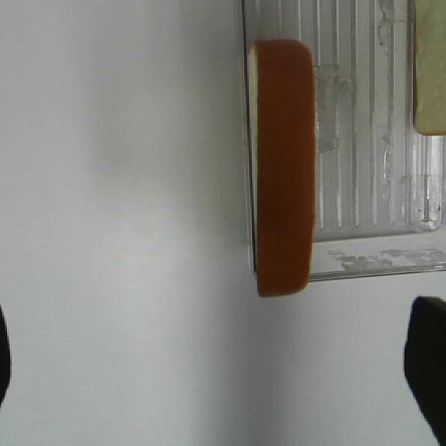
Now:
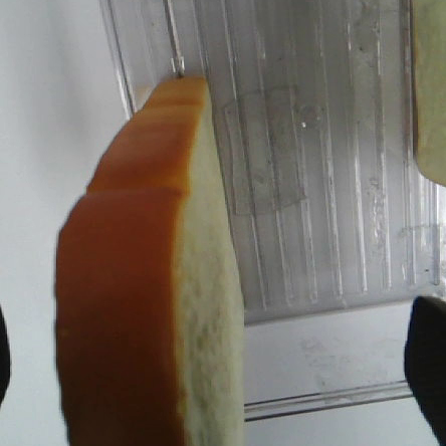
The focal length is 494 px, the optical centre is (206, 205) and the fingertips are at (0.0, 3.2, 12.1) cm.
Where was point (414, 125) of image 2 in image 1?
[414, 98]
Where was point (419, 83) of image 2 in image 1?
[418, 67]
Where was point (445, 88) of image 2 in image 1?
[436, 64]
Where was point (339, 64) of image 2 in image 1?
[365, 53]
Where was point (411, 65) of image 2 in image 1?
[413, 58]
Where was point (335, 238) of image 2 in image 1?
[355, 179]
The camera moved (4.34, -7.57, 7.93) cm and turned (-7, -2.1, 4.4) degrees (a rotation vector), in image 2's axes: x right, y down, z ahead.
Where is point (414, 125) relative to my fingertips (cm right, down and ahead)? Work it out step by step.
In image 1: (414, 98)
Lens distortion: small
With the camera's turn undone = (414, 98) rotated by (7, 2.1, -4.4) degrees = (432, 13)
Shift in y = 13 − 125 = -112 px
Pixels from centre = 13 − 205 = -192 px
Depth = (focal length × move down − pixels from centre × move ahead) / shift = (494 × (-7.57) − (-192) × 7.93) / (-112) = (-3739.58 − (-1522.56)) / (-112) = -2217.02 / (-112) = 19.8 cm
Right of the camera = (x − centre x) × depth / focal length = (414 − 206) × 19.8 / 494 = 8.3 cm
Down from the camera = (y − centre y) × depth / focal length = (125 − 205) × 19.8 / 494 = -3.2 cm
Offset = (right, down, depth) − fingertips = (8.3, -3.2, 19.8) − (0.0, 3.2, 12.1) = (8.3, -6.4, 7.7) cm
If I closed now, would that point be between the fingertips? no
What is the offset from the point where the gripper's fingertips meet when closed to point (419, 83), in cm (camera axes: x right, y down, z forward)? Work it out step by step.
In image 1: (418, 67)
Lens distortion: small
With the camera's turn undone = (418, 67) rotated by (7, 2.1, -4.4) degrees = (436, -22)
Shift in y = -22 − 83 = -105 px
Pixels from centre = -22 − 205 = -227 px
Depth = (focal length × move down − pixels from centre × move ahead) / shift = (494 × (-7.57) − (-227) × 7.93) / (-105) = (-3739.58 − (-1800.11)) / (-105) = -1939.47 / (-105) = 18.5 cm
Right of the camera = (x − centre x) × depth / focal length = (419 − 206) × 18.5 / 494 = 8.0 cm
Down from the camera = (y − centre y) × depth / focal length = (83 − 205) × 18.5 / 494 = -4.6 cm
Offset = (right, down, depth) − fingertips = (8.0, -4.6, 18.5) − (0.0, 3.2, 12.1) = (8.0, -7.8, 6.4) cm
If I closed now, would that point be between the fingertips? no
